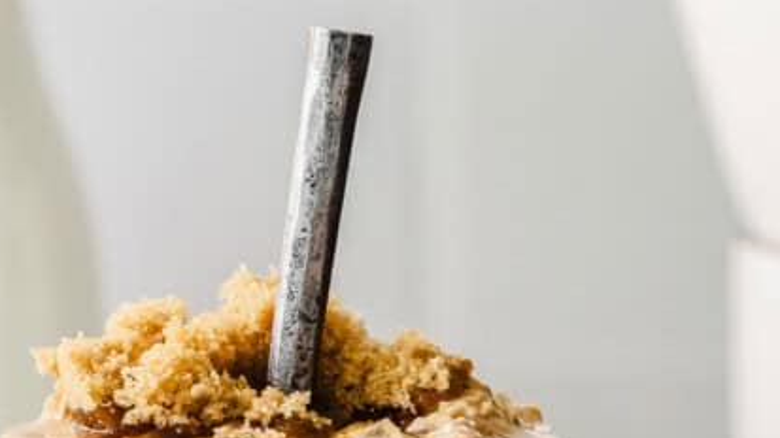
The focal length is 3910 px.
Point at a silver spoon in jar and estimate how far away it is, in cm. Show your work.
Position in the image: (316, 206)
Endpoints: (286, 391), (342, 29)
Size in pixels = √((342 − 286)² + (391 − 29)²) = 366 px
Actual size ≈ 5.2 cm
Depth = focal length × actual size ÷ size in pixels = 3910 × 5.2 ÷ 366 = 55.6 cm
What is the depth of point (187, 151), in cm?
98.1
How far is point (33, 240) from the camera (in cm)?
81.7
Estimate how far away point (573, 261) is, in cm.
99.1
